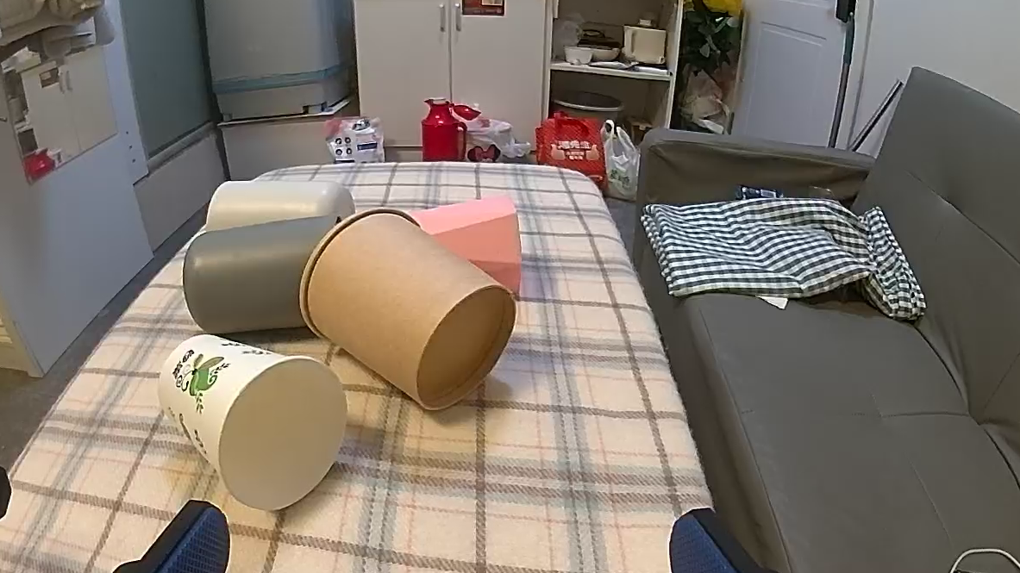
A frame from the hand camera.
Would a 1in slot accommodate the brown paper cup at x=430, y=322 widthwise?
Nope.
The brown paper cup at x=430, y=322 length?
4.6in.
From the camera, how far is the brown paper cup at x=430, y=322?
9.5in.
